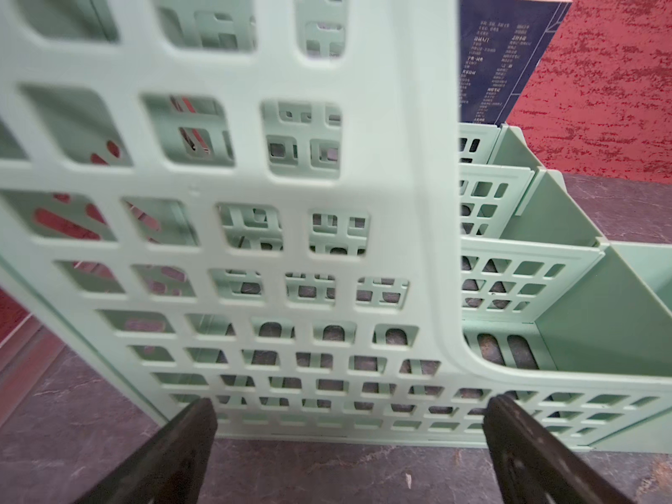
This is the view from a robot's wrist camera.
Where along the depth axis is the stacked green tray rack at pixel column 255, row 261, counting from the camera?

approx. 7.5 cm

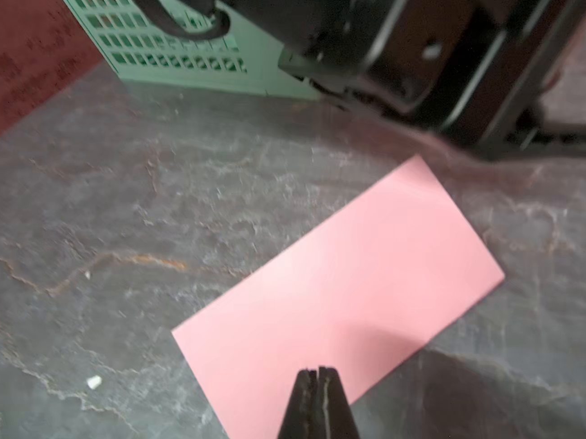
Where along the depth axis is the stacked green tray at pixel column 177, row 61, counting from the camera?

approx. 34.5 cm

